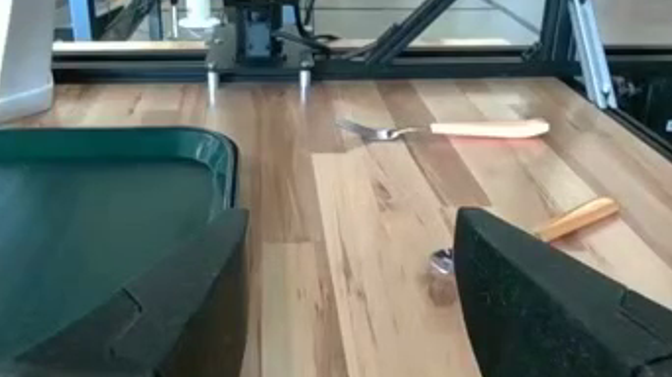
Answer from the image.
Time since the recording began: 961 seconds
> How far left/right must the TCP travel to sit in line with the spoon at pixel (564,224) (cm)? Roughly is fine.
Right by 18 centimetres
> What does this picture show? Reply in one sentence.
It shows a gripper's view of a wooden table with a tray and a couple of utensils on it.
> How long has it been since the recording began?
It has been 961 seconds since the recording began.
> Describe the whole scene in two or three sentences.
Two dark gripper fingers reach in from the bottom of the view over a wooden tabletop. A tray lies on the left, and a fork and another metal utensil, partly hidden by a finger, lie on the right. A dark metal frame with some equipment runs along the back of the table.
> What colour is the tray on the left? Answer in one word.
Green
